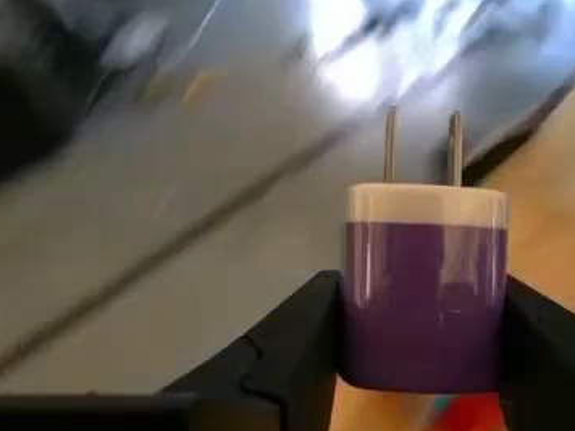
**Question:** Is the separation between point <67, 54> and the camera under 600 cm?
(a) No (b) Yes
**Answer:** (b) Yes

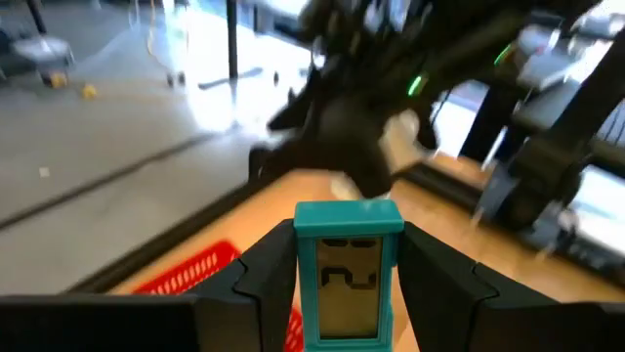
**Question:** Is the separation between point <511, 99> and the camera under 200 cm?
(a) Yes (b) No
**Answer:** (a) Yes

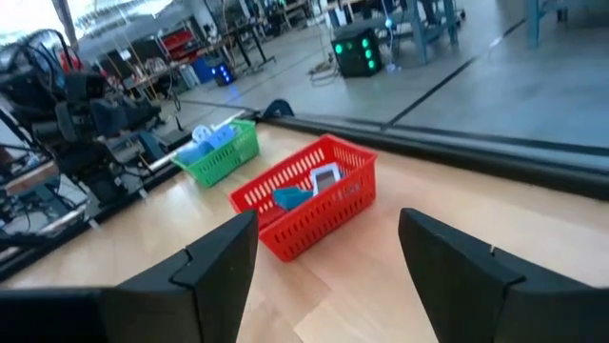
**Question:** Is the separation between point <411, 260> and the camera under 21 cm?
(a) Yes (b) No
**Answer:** (a) Yes

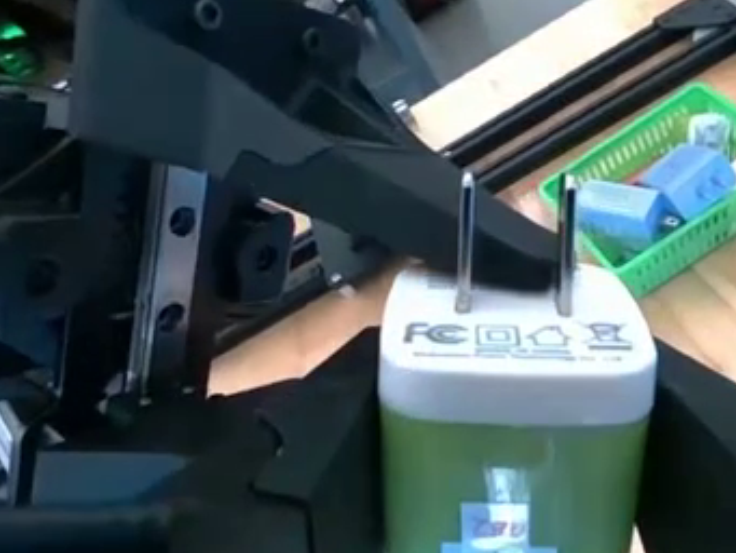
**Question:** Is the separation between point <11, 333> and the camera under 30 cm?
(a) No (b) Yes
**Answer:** (b) Yes

